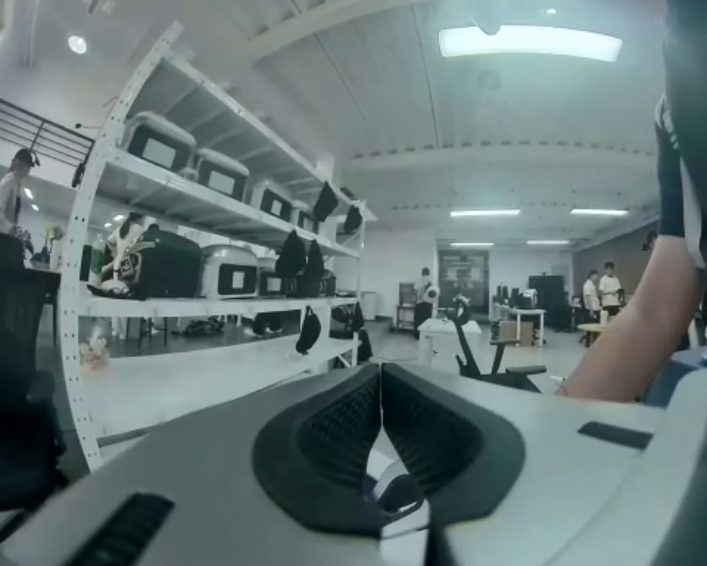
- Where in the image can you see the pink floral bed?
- The camera can't see the pink floral bed from here.
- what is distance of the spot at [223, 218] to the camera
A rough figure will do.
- Depth: 1.1 m.
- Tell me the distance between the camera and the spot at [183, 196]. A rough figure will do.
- Maybe 0.7 m.
